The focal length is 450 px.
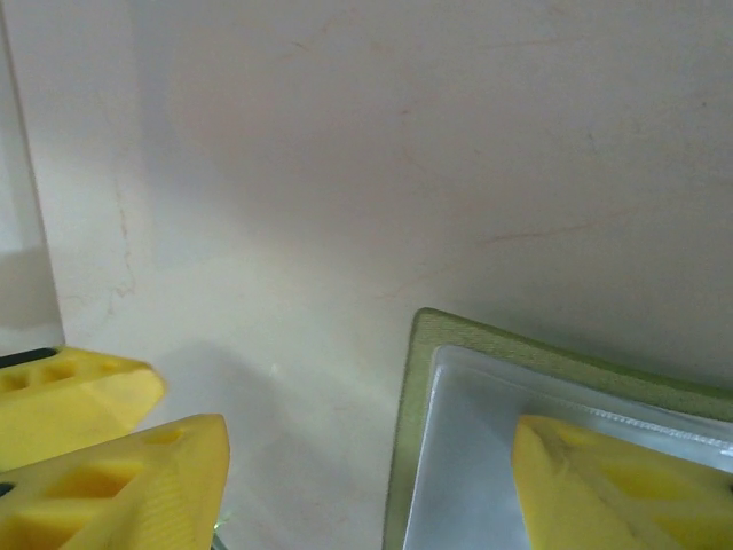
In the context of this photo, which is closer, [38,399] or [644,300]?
[644,300]

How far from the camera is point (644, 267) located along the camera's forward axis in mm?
99

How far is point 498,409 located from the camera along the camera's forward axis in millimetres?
105

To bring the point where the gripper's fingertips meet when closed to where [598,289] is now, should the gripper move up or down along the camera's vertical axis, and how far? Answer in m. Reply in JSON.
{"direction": "up", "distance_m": 0.030}

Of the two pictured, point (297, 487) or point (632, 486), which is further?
point (297, 487)

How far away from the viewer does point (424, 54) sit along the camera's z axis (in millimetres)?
124

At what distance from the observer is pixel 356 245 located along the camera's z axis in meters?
0.157

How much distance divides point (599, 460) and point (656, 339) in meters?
0.043

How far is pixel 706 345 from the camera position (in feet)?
0.308

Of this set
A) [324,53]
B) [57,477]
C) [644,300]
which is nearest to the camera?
[57,477]

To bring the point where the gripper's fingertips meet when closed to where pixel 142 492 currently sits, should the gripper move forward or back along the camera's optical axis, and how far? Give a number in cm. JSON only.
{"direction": "back", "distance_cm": 3.1}

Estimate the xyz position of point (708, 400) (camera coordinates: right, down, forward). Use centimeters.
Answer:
(6.7, 2.5, 8.7)

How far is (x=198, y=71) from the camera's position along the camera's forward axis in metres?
0.199

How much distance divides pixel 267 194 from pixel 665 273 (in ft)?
0.462

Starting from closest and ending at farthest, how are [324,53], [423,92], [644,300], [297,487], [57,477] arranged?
[57,477], [644,300], [423,92], [324,53], [297,487]

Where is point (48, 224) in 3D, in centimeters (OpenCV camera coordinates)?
(-30.3, -4.9, 42.8)

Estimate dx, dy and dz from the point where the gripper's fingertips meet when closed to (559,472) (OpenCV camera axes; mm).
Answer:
(31, -1, -21)

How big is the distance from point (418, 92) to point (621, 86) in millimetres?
52

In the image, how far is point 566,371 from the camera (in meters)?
0.096

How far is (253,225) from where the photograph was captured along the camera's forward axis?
196mm

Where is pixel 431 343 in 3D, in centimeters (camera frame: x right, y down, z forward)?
(1.7, 1.7, 11.2)

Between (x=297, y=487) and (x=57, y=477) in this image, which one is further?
(x=297, y=487)

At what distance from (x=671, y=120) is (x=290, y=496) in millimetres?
222

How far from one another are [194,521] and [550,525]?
62 mm

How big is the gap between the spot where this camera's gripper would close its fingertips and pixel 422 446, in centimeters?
3.3

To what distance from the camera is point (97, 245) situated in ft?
1.130

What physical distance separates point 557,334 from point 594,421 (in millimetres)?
26
